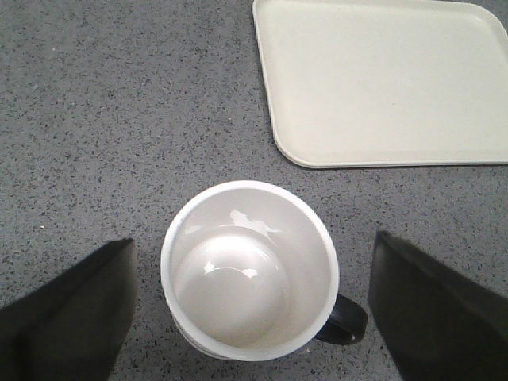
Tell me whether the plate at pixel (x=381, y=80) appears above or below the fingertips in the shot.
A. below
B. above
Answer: B
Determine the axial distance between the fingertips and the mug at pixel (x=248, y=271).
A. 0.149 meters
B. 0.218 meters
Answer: A
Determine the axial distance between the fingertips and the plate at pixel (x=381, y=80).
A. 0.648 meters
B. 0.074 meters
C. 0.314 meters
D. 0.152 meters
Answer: C
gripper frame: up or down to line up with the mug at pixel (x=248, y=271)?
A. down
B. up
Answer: A
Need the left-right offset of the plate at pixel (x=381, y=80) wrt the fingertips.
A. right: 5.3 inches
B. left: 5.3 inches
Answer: A
